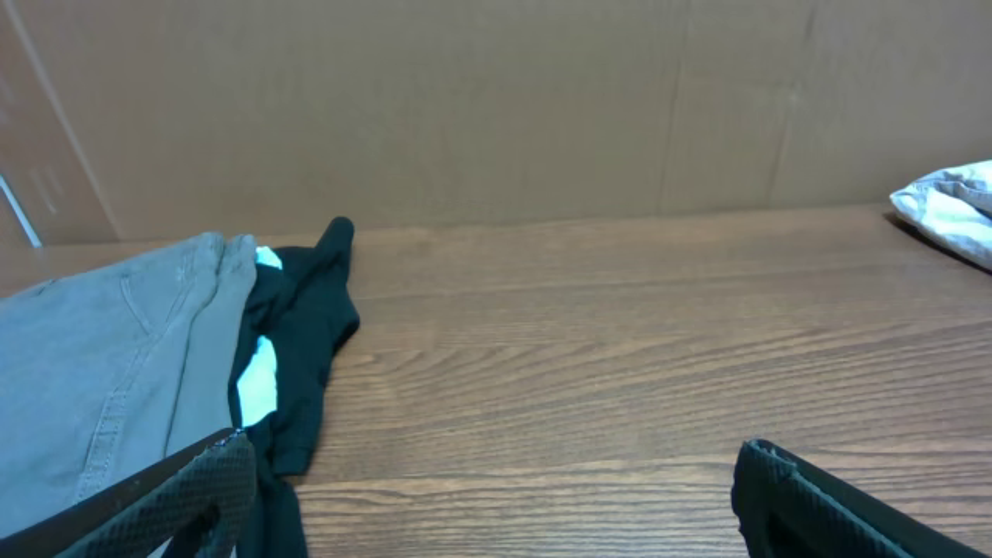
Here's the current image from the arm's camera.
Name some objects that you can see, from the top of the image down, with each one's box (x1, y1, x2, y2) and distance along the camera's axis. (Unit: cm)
- white patterned cloth: [890, 161, 992, 270], 53.4 cm
- black folded garment: [228, 217, 360, 558], 41.1 cm
- gray-blue folded cloth: [0, 232, 256, 536], 31.7 cm
- white patterned cloth: [237, 246, 282, 428], 30.4 cm

